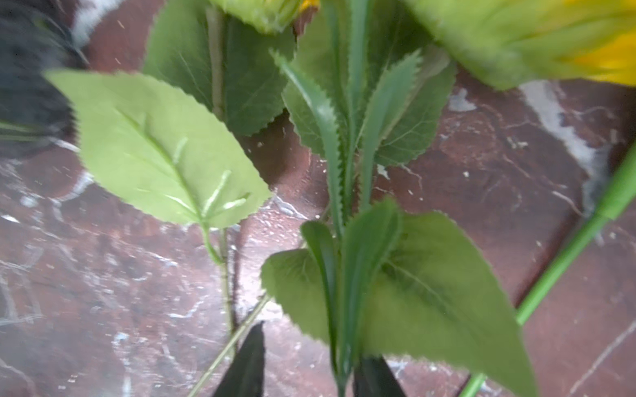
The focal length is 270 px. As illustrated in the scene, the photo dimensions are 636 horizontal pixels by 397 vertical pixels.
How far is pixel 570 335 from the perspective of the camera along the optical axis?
13.5 centimetres

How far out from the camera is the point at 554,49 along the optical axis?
7.2 cm

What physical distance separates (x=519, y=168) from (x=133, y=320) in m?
0.249

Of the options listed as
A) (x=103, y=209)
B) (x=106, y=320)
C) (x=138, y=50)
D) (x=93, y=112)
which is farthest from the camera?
(x=106, y=320)

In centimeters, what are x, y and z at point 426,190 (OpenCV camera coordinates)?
(5.1, -0.4, 13.4)

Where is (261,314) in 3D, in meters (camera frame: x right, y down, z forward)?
(-0.035, 0.065, 0.170)

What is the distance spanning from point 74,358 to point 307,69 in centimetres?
28.0

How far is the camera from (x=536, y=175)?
123 mm

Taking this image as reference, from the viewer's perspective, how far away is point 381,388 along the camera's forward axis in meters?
0.071

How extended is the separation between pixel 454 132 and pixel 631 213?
75 mm

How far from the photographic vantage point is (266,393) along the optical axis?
7.13 inches

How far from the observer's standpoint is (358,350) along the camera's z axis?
0.279 feet

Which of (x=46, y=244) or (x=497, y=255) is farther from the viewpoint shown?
(x=46, y=244)

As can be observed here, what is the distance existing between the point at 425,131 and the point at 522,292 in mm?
84

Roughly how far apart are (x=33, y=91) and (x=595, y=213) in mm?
274

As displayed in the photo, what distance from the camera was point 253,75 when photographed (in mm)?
124

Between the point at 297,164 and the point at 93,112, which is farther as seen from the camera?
the point at 297,164

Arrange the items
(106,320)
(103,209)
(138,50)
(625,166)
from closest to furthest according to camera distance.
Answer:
(625,166)
(138,50)
(103,209)
(106,320)

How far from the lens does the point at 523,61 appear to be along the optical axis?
78 millimetres

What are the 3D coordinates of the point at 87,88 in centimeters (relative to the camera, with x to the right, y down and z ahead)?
(-6.4, -2.8, 7.2)

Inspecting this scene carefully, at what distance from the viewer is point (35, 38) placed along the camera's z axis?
133 mm

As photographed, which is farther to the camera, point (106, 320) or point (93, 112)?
point (106, 320)

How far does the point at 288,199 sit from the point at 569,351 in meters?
0.148
